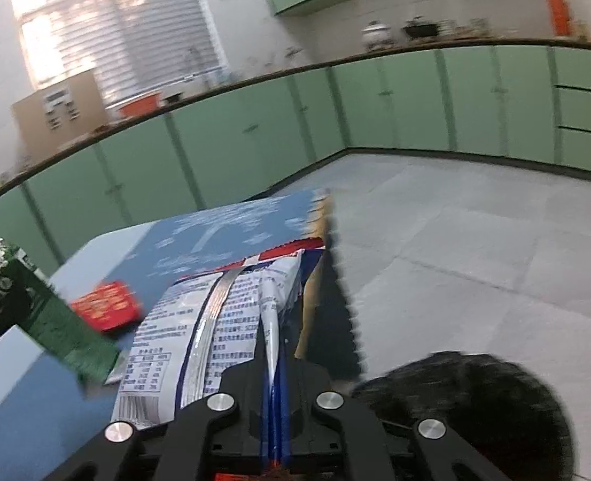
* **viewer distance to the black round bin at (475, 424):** 0.37 m
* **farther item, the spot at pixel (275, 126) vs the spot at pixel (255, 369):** the spot at pixel (275, 126)
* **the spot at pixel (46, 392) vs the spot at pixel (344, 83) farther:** the spot at pixel (344, 83)
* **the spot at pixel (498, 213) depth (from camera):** 1.29 m
